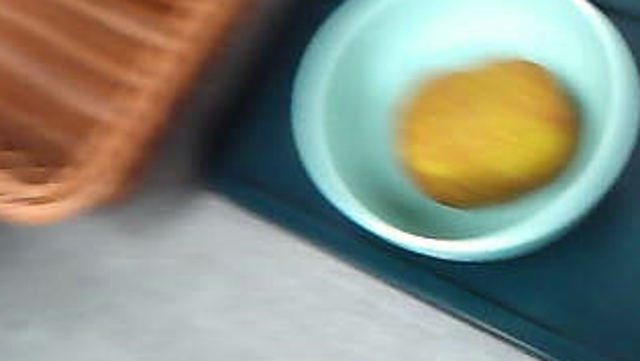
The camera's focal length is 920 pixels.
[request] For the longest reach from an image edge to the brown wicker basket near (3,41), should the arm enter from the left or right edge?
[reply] right
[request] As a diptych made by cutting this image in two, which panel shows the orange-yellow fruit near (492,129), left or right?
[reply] right
